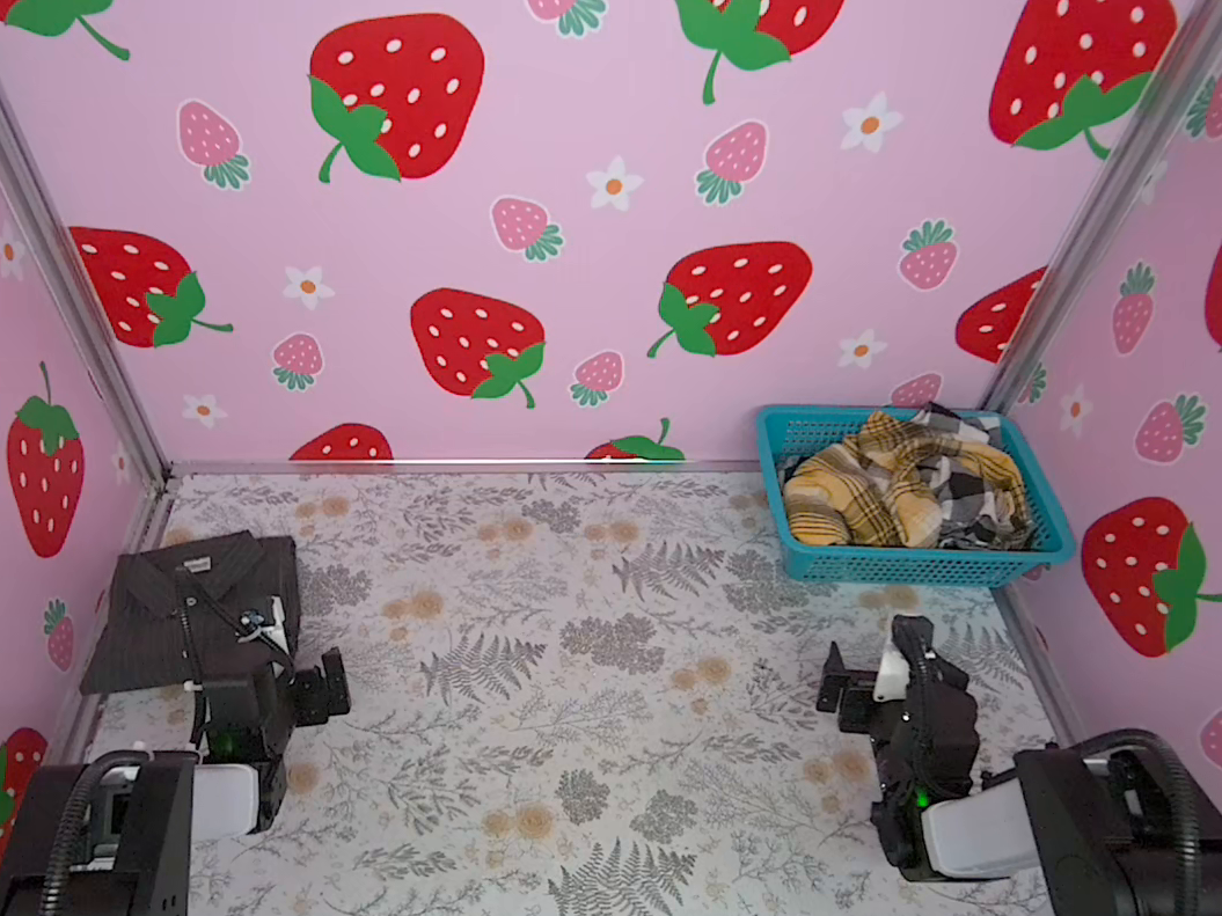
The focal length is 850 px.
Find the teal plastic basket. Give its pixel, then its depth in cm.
(816, 564), 105.5 cm
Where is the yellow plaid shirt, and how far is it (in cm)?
(866, 490), 105.6 cm
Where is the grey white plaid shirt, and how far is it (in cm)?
(973, 513), 101.5 cm
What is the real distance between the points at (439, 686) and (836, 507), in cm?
53.8
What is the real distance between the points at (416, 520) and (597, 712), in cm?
38.1
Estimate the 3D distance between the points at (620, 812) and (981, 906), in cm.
36.8
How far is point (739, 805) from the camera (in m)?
0.91
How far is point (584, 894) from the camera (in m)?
0.86
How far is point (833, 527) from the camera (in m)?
1.04
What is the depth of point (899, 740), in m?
0.76
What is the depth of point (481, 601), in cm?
108.5
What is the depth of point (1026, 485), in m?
1.08
